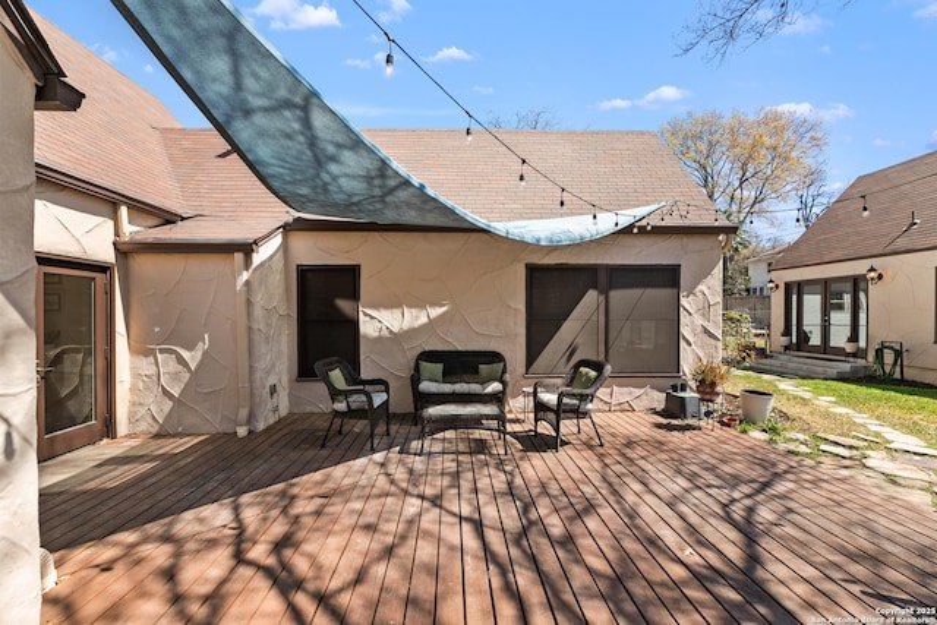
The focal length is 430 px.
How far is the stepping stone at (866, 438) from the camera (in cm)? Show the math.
Endpoints: (850, 433), (882, 442)
Real size ≈ 36.8 cm
Size in pixels = √((882 - 850)² + (442 - 433)²) = 33 px
Depth = focal length · real size / size in pixels = 430 · 36.8 / 33 = 479.5 cm
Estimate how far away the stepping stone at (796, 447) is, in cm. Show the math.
Endpoints: (778, 444), (811, 452)
Real size ≈ 36.5 cm
Size in pixels = √((811 - 778)² + (452 - 444)²) = 34 px
Depth = focal length · real size / size in pixels = 430 · 36.5 / 34 = 461.6 cm
